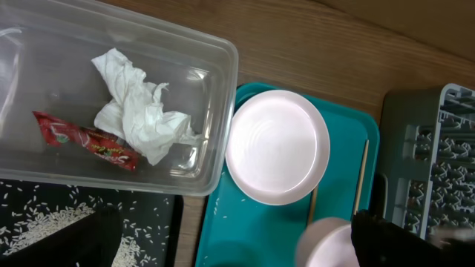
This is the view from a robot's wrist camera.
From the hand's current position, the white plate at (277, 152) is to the right.
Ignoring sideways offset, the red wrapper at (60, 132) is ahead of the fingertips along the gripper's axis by 199 mm.
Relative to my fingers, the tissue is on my left.
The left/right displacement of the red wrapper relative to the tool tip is 224 mm left.
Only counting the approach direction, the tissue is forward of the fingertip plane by 208 mm.
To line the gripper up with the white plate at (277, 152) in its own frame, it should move 66 mm right and 135 mm down.
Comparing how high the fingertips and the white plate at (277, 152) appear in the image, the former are lower.
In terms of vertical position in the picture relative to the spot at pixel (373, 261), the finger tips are further up.
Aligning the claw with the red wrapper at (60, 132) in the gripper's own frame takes 224 mm left and 58 mm down.
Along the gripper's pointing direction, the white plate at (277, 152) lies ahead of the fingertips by 283 mm.
